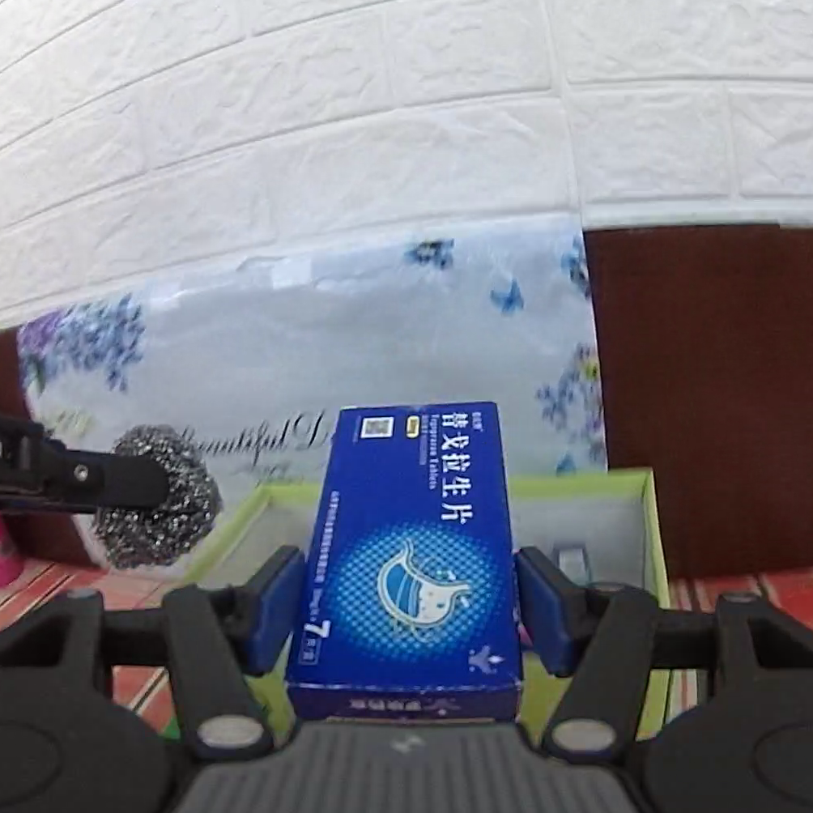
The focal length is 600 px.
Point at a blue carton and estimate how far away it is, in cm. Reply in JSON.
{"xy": [406, 617], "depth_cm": 11.4}
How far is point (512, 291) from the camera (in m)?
0.348
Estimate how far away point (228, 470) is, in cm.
44.7
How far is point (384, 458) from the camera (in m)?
0.150
